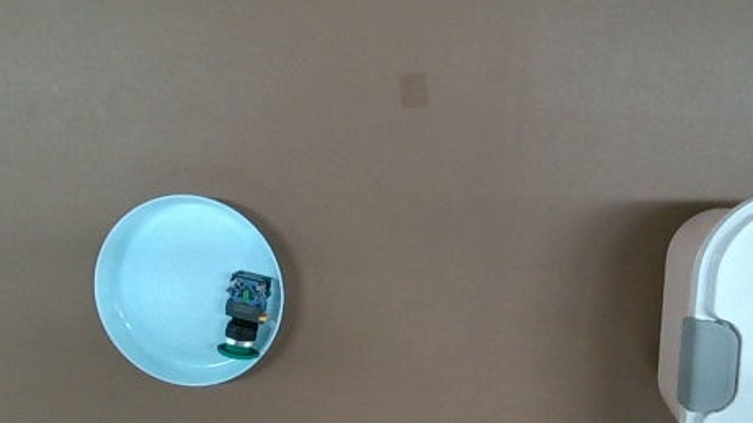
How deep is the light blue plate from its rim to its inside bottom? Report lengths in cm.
1.6
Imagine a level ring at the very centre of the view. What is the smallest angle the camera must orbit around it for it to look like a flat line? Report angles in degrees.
83
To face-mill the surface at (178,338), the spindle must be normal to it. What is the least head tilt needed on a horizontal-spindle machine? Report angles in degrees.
89
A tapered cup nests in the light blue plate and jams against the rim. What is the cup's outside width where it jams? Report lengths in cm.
16.4
